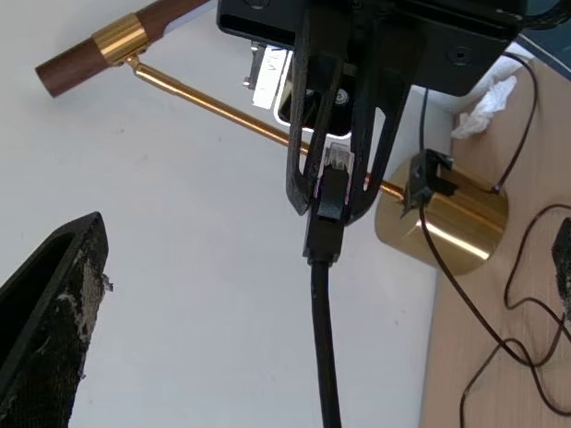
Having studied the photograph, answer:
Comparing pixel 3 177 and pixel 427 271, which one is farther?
pixel 427 271

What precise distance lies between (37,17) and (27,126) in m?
0.13

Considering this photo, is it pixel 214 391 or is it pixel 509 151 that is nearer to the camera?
pixel 214 391

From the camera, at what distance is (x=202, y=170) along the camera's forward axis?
67.6cm

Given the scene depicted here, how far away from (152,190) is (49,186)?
0.10 metres

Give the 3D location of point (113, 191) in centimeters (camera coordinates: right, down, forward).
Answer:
(-17.7, -2.3, 61.7)

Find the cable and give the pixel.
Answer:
[327,401]

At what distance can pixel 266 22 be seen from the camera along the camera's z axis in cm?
23.9

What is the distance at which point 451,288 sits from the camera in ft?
2.33

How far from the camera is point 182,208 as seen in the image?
64.2cm

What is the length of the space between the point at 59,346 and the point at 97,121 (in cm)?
58.1

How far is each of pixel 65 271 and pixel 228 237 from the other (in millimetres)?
546

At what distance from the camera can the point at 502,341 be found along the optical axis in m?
0.59

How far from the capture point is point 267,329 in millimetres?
620

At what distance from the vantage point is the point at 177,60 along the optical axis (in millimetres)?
724

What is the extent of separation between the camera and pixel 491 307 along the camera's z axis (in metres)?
0.64

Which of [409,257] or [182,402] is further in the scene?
[409,257]

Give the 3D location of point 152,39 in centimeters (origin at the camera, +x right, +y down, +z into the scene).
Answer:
(-13.5, -17.6, 62.1)
